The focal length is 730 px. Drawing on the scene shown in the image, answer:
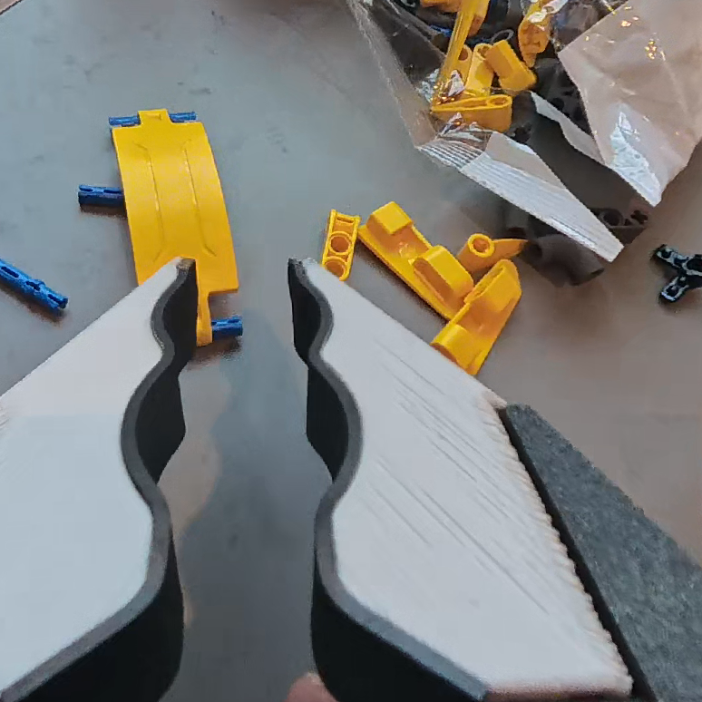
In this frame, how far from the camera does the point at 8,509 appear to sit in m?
0.08

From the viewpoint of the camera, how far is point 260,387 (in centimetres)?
17.6

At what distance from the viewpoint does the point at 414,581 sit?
7.5cm

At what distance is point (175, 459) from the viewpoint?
164mm

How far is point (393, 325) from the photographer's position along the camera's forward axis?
116 mm

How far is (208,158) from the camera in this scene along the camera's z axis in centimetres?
18.2

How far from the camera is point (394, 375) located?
10.5cm
